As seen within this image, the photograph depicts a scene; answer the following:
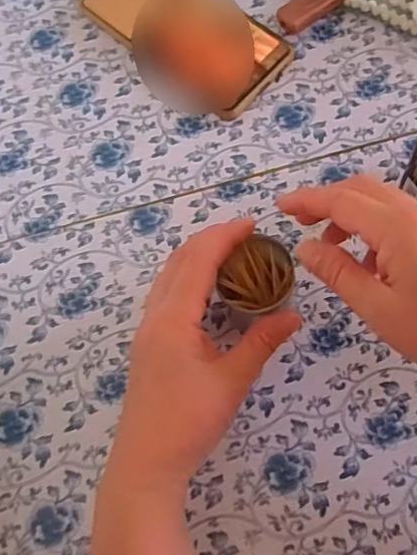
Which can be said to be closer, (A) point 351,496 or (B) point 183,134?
(A) point 351,496

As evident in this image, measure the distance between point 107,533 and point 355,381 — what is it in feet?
0.524

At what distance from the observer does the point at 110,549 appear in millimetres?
268

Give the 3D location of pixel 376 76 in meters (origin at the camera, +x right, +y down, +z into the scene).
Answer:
(0.125, -0.151, 0.400)

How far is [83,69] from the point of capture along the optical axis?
0.440 meters

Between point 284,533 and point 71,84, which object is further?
point 71,84

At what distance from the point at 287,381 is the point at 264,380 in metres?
0.014

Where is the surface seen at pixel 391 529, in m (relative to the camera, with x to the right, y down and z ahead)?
(0.102, 0.137, 0.324)

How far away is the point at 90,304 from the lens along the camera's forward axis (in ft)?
1.258

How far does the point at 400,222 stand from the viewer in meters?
0.234

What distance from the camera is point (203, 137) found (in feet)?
1.333

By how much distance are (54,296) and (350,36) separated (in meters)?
0.288

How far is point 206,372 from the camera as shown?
277 mm

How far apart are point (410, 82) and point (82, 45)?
0.257 meters

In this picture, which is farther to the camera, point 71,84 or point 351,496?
point 71,84

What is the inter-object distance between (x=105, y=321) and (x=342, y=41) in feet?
0.886

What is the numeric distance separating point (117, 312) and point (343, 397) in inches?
5.97

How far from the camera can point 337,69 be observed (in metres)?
0.407

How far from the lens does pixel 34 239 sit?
1.320 feet

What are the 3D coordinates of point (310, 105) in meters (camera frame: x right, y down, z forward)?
(0.076, -0.128, 0.402)

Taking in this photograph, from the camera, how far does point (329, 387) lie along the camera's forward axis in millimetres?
348
